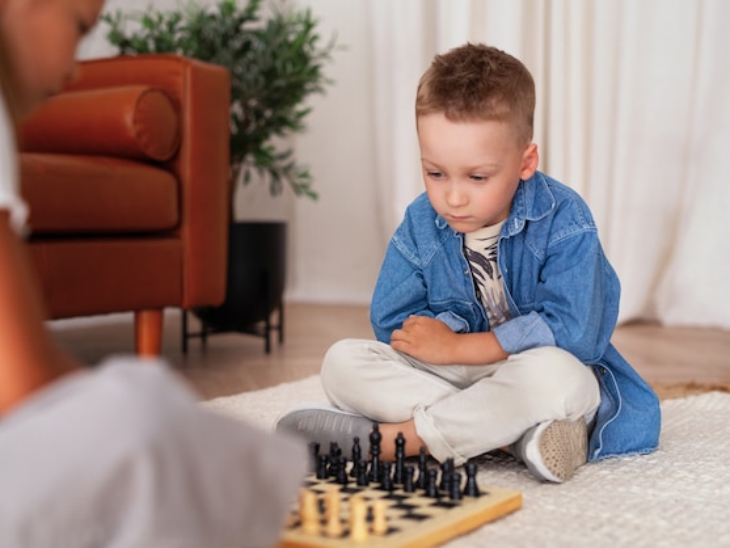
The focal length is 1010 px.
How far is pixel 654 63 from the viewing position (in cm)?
335

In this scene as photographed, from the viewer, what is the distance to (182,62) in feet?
7.58

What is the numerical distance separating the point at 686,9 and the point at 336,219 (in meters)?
1.67

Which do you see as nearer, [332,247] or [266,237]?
[266,237]

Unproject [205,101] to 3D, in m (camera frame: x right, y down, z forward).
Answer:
(-0.37, -0.40, 2.33)

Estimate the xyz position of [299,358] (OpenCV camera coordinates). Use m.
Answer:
(-0.17, 0.22, 2.65)

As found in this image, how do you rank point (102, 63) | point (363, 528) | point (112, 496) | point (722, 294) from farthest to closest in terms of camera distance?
1. point (722, 294)
2. point (102, 63)
3. point (363, 528)
4. point (112, 496)

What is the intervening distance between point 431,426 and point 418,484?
0.23m

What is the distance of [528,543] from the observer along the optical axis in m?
1.08

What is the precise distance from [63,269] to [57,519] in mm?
1470

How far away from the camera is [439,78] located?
1493mm

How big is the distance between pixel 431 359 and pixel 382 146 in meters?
2.66

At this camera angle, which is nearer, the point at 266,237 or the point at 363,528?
the point at 363,528

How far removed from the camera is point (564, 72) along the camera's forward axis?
3.43 metres

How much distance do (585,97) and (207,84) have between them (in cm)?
158

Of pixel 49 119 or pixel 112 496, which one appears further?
pixel 49 119

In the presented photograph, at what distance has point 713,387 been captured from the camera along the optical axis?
2.16 meters

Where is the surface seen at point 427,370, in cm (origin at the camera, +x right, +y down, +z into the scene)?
(10, 15, 156)

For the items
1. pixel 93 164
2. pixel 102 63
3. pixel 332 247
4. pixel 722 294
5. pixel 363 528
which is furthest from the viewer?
pixel 332 247

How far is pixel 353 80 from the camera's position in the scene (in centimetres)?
416

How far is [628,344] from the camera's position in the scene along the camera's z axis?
2.94 meters

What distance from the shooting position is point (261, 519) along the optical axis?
707 mm

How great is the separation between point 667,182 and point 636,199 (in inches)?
4.6
